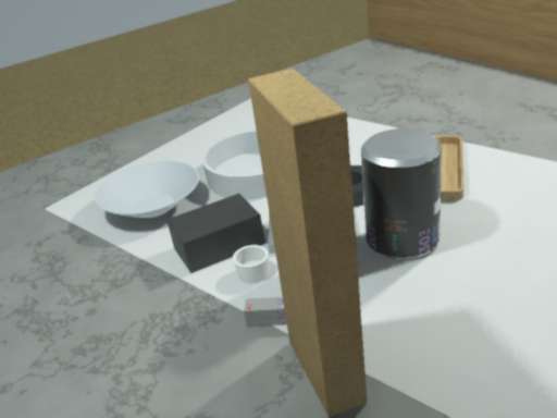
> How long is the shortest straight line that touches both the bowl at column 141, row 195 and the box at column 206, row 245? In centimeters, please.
3.8
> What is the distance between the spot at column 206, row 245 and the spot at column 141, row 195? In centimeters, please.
18.6
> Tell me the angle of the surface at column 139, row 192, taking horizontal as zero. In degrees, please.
35
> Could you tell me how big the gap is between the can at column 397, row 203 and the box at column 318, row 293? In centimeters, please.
11.4
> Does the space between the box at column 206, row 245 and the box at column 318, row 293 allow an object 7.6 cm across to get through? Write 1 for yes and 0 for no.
1
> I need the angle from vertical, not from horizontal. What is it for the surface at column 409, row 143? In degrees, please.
90
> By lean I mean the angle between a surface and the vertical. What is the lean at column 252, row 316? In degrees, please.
1
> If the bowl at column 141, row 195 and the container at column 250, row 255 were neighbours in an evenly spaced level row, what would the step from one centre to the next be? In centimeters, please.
19.8
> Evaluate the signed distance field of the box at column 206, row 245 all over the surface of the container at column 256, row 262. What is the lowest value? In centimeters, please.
2.1
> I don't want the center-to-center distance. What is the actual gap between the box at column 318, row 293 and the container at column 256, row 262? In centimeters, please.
8.9
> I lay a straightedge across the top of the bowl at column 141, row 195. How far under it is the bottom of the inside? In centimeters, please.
2.8
